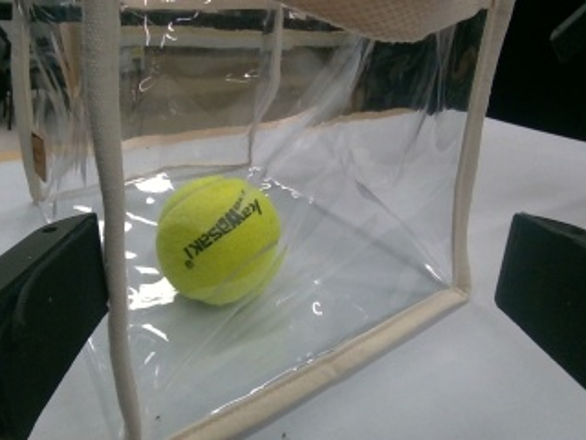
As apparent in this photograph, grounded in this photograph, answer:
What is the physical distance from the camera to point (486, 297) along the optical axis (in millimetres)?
252

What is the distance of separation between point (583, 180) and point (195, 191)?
18.13 inches

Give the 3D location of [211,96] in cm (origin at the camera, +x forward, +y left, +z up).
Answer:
(41.7, 8.7, 13.2)

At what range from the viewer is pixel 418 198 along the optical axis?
0.382m

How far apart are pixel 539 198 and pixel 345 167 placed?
0.626 ft

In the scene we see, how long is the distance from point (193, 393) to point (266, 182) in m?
0.238

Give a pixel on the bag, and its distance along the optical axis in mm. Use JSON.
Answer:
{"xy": [383, 184], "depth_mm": 406}

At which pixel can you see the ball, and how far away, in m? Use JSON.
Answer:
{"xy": [220, 241], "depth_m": 0.184}

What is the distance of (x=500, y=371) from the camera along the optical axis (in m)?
0.200

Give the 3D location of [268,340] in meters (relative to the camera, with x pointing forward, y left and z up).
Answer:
(0.204, 0.013, -0.062)

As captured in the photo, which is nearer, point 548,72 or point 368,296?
point 368,296

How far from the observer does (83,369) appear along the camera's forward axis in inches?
6.88

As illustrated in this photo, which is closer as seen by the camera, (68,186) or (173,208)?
(173,208)

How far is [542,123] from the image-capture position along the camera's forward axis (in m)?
0.840

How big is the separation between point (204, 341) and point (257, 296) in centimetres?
4.5

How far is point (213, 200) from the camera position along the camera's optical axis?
19.0 centimetres

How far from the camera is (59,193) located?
12.02 inches

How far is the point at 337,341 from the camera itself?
208 millimetres
